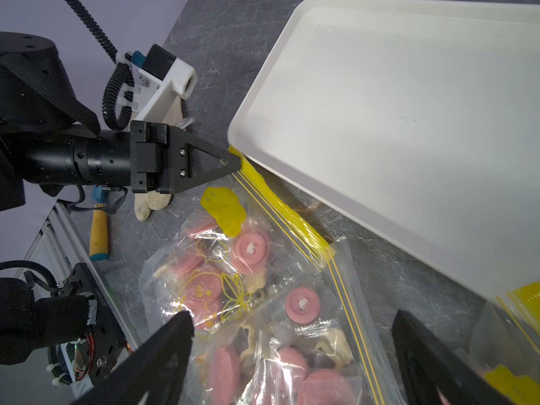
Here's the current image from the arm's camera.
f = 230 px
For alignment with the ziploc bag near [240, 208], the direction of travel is left.
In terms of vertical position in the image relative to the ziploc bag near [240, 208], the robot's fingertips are further down.
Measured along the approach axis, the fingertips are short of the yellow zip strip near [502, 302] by 5 centimeters.
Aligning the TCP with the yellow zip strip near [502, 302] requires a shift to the right.
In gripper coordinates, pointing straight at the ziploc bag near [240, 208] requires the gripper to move down.
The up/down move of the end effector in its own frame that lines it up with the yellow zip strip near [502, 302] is 4 centimeters down.
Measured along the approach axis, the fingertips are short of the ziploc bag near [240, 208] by 15 centimeters.
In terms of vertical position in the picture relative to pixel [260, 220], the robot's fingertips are further down.
